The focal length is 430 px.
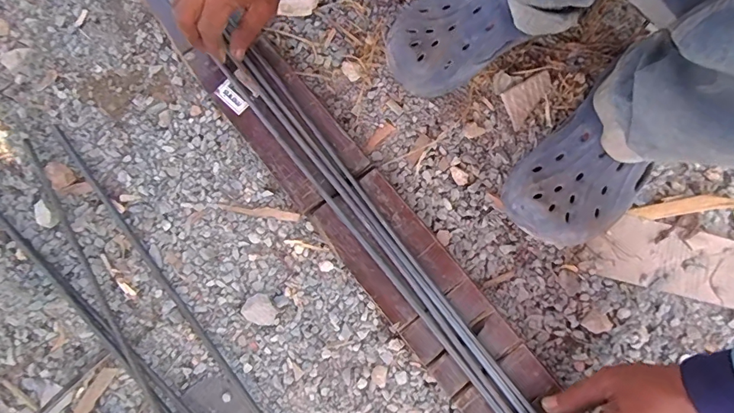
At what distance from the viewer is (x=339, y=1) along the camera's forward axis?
516 mm

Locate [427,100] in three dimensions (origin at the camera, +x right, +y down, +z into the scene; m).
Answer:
(0.070, -0.121, 0.490)

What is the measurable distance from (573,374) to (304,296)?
0.942 ft

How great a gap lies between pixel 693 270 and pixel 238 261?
48.2cm

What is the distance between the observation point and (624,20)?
507 mm

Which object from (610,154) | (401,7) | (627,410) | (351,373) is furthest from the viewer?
(401,7)

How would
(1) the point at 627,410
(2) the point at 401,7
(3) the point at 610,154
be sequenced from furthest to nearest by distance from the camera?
(2) the point at 401,7 > (3) the point at 610,154 > (1) the point at 627,410

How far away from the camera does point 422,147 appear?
47.0cm

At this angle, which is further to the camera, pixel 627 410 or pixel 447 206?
pixel 447 206

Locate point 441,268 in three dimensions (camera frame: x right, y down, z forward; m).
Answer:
(0.077, 0.064, 0.438)

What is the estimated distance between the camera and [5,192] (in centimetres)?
48.3

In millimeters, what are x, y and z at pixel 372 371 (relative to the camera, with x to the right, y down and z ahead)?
(5, 172, 444)

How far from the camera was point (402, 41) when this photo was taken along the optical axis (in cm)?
45.2

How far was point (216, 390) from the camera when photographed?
0.44 meters

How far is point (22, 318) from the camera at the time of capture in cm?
45.4

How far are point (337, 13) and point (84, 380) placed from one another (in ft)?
1.60

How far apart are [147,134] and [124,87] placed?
0.07m

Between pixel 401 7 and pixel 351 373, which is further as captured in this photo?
pixel 401 7

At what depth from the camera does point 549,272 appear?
1.483ft

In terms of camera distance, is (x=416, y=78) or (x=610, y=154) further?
(x=416, y=78)

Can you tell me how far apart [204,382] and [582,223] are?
413mm

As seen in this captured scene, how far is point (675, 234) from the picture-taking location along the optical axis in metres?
0.45

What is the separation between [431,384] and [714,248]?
13.08 inches
